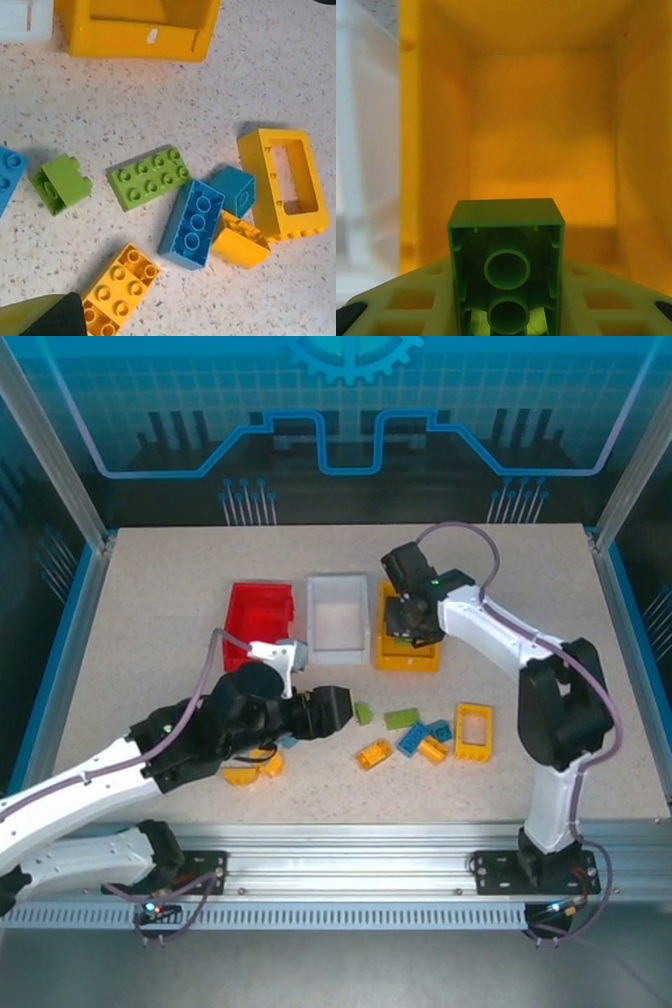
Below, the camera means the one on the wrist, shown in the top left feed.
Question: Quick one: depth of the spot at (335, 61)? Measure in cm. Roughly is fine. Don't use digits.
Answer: Fifty-four centimetres.

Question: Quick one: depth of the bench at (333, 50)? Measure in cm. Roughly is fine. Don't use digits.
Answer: Fifty-five centimetres.

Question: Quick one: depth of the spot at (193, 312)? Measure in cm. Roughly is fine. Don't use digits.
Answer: Thirty-five centimetres.

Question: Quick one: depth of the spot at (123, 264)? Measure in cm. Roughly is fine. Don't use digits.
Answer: Thirty-three centimetres.

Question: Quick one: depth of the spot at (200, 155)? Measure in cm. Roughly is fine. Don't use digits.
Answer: Forty centimetres.

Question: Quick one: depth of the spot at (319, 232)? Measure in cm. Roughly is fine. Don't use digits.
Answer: Forty-one centimetres.

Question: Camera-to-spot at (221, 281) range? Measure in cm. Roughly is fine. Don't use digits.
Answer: Thirty-seven centimetres.

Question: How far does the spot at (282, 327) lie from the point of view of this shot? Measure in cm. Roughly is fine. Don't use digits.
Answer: Thirty-nine centimetres.

